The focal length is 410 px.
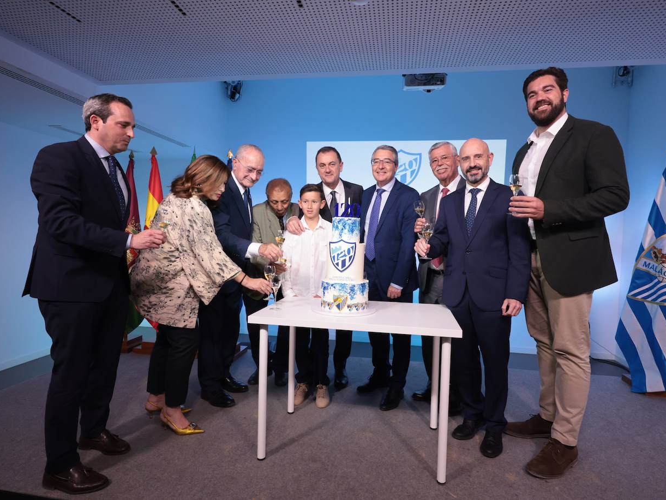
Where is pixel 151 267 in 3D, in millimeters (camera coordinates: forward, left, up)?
(2408, 1051, -100)

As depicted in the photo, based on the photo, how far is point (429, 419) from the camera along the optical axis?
9.29 ft

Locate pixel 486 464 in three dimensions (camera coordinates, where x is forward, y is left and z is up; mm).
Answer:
(2256, -860, -1200)

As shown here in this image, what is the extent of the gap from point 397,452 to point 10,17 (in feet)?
11.5

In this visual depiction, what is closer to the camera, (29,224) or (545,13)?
(545,13)

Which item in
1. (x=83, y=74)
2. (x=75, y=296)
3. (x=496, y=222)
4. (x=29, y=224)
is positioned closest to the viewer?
(x=75, y=296)

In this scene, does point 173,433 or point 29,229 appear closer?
point 173,433

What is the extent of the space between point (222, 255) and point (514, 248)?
169 centimetres

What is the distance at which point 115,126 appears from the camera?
2.09m

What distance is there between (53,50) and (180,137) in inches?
70.4

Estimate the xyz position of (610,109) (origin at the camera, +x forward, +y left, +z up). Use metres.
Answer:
(4.66, -3.25, 1.64)

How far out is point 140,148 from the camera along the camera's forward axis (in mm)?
4975

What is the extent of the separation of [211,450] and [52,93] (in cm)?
279

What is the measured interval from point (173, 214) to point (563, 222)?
2128 mm

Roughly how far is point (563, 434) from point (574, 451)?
0.12 metres

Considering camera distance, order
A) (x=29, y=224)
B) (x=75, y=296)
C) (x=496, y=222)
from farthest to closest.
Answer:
(x=29, y=224) > (x=496, y=222) > (x=75, y=296)

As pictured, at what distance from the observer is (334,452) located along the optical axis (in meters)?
2.39

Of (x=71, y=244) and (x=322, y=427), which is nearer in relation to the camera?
(x=71, y=244)

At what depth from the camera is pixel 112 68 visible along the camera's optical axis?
331cm

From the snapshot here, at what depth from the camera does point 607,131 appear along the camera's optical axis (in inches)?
80.8

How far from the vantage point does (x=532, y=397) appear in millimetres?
3323

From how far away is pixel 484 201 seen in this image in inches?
93.0

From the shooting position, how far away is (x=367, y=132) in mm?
5273
